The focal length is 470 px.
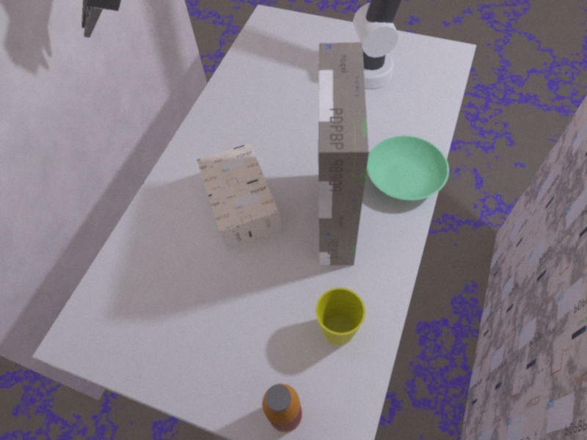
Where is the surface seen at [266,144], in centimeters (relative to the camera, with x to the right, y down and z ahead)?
(-5.3, -14.9, 92.9)

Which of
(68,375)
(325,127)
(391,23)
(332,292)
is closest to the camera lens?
(325,127)

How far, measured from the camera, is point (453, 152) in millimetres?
1812

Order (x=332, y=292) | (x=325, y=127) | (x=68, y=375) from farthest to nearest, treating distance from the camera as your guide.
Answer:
(x=68, y=375) → (x=332, y=292) → (x=325, y=127)

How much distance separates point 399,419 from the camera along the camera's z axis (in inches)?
52.51

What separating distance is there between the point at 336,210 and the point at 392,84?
476 mm

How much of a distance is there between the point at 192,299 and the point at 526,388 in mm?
663

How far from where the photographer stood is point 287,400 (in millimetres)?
557

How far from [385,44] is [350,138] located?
45.3 cm

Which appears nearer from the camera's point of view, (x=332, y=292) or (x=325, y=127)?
(x=325, y=127)

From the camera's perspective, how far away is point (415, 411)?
1343 mm

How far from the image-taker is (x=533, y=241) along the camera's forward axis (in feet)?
3.76

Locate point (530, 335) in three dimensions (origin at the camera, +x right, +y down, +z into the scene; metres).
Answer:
(0.492, 0.240, 0.971)

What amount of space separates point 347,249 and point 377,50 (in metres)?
0.43

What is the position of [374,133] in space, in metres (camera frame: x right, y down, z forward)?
(0.161, -0.172, 0.930)

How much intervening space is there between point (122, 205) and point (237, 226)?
0.60m

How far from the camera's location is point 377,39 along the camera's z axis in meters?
0.89

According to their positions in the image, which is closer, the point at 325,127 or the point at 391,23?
the point at 325,127

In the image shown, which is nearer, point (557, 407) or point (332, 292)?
point (332, 292)

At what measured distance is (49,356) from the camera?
731 millimetres

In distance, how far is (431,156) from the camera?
0.86 metres

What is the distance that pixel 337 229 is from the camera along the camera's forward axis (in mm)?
683

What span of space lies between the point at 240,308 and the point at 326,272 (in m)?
0.15
